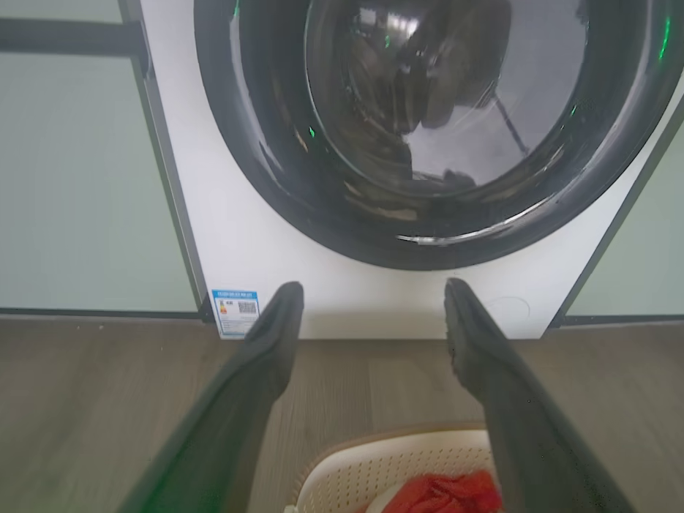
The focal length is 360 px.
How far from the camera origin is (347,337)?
64.1 cm

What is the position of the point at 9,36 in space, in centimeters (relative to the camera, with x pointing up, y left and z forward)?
(21.5, 32.6, 35.8)

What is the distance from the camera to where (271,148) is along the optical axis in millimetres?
395

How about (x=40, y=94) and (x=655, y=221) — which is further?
(x=655, y=221)

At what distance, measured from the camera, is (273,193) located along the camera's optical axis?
423 millimetres

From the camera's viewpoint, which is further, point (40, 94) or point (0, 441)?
point (0, 441)

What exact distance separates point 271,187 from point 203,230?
0.133 m

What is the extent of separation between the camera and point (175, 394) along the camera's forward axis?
23.26 inches

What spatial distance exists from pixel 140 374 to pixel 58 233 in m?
0.252

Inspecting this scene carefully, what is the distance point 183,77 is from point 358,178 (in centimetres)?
21.1

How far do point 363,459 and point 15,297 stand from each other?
58.0 centimetres

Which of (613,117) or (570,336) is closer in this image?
(613,117)

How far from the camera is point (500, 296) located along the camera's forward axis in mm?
584

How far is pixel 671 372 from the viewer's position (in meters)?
0.646

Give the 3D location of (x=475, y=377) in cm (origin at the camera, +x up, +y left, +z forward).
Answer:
(-2.8, -3.0, 8.0)

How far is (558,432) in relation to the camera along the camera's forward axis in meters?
0.058

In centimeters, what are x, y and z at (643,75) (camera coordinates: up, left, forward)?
(19.2, -31.7, 33.1)

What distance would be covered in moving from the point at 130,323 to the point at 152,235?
27.4 centimetres

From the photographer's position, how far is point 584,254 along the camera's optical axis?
1.745ft

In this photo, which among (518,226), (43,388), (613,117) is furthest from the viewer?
(43,388)

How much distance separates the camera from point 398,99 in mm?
395

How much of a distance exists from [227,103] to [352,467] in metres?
0.398

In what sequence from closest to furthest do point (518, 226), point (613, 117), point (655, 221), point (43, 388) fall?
point (613, 117), point (518, 226), point (655, 221), point (43, 388)
